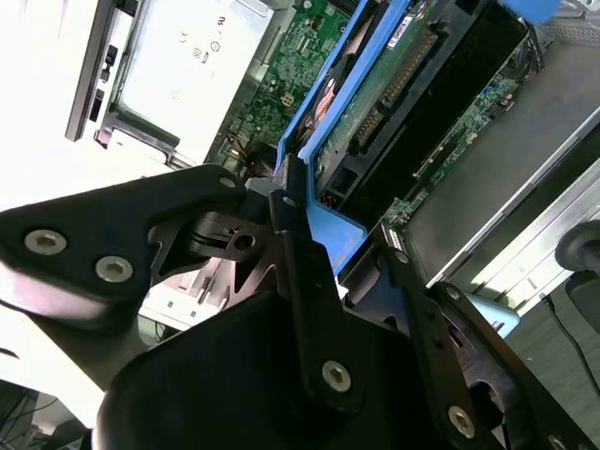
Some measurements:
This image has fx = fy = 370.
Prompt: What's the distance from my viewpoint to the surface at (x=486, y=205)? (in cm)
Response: 33.1cm.

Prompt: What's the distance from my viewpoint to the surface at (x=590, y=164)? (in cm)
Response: 27.7cm.

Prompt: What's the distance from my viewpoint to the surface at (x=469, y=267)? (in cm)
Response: 33.1cm.

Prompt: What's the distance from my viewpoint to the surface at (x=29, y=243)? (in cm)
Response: 6.4cm.

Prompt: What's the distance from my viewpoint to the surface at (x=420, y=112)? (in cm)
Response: 12.1cm.

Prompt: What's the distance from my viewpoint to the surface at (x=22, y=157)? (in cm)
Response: 47.8cm.

